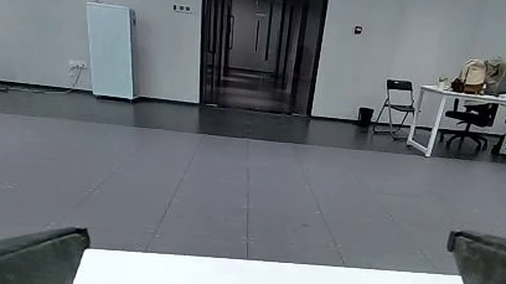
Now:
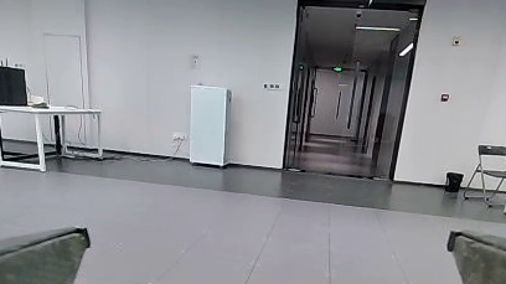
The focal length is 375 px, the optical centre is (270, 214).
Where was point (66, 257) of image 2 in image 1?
on the gripper
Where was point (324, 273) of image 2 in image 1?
[242, 205]
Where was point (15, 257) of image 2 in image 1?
on the gripper
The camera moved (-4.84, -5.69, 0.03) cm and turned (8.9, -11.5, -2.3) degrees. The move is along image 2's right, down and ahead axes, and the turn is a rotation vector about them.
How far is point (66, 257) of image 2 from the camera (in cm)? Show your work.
In image 1: it moves with the camera, so can't triangulate
Depth ≈ 8.5 cm
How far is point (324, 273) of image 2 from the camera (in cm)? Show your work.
In image 1: (242, 205)
Lens distortion: small
With the camera's turn undone = (242, 205) rotated by (-8.9, 11.5, 2.3) degrees = (317, 264)
Shift in y = 264 - 273 = -9 px, too small to triangulate
Depth ≈ 245.6 cm
